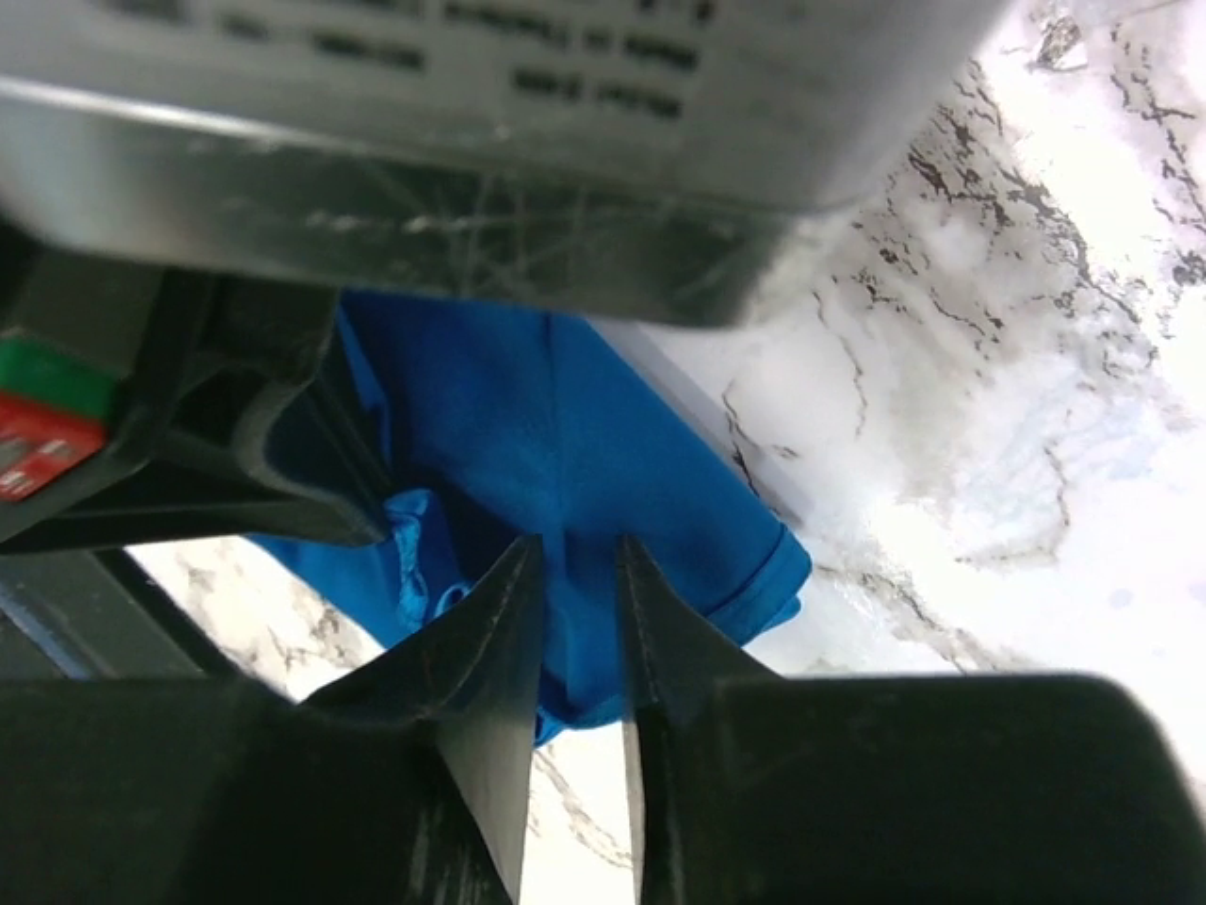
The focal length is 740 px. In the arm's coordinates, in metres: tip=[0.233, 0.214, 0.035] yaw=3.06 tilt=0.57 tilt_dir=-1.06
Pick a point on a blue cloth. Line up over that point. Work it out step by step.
Blue cloth: at (517, 425)
Spot straight below the gripper: (605, 517)
Gap right in the image ≈ -0.022 m
Gap up in the image ≈ 0.017 m
Image right, in the arm's axes = (cos(yaw), sin(yaw)) = (cos(3.06), sin(3.06)) = (-0.997, 0.082)
Image up, in the arm's axes = (-sin(yaw), cos(yaw)) = (-0.082, -0.997)
Move = gap right × image right + gap up × image up = -0.022 × (-0.997, 0.082) + 0.017 × (-0.082, -0.997) = (0.021, -0.019) m
Goal = tip + move = (0.233, 0.214) + (0.021, -0.019) = (0.254, 0.195) m
Length of the move = √(0.021² + (-0.019)²) = 0.028 m
Already lined up (within 0.02 m)? 0.028 ≥ 0.02, so no
